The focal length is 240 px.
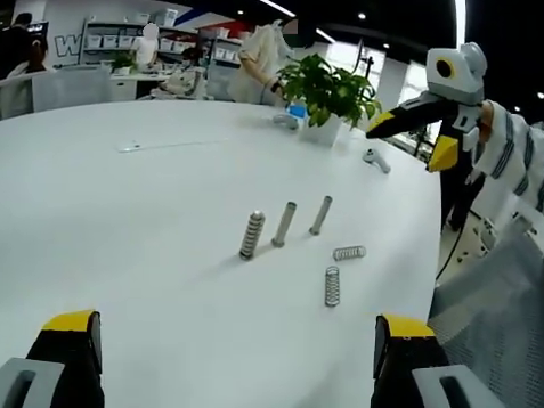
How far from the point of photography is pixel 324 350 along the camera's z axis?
0.606 ft

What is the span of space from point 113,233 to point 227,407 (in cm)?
21.6

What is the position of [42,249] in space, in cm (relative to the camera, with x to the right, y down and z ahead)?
(-24.2, 4.9, 16.7)

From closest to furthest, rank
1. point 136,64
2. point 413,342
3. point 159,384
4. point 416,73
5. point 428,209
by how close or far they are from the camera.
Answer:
point 413,342 → point 159,384 → point 428,209 → point 136,64 → point 416,73

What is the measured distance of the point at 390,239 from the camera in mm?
395

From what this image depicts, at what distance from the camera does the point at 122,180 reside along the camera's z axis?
12.79 inches

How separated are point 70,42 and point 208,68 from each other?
172.19 inches

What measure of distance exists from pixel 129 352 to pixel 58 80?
1219 mm

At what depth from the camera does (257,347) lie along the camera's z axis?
6.84 inches

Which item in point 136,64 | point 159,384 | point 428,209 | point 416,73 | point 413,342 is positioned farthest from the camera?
point 416,73

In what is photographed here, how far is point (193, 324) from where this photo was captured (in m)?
0.17

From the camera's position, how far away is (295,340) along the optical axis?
0.19m

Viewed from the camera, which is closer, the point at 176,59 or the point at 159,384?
the point at 159,384

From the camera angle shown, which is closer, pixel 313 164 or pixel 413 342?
pixel 413 342

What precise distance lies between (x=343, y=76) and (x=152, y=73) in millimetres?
3597

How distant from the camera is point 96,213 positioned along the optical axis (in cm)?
24.5

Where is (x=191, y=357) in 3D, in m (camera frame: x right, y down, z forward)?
(-0.058, 0.117, 0.148)

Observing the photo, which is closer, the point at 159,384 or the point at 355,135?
the point at 159,384

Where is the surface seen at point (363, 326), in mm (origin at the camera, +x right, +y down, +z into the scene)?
(99, 126, 217)

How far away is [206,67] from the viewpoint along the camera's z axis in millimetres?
2265

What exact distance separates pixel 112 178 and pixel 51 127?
17.17 inches

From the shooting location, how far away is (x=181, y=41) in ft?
14.73

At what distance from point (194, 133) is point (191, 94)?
207.2 centimetres
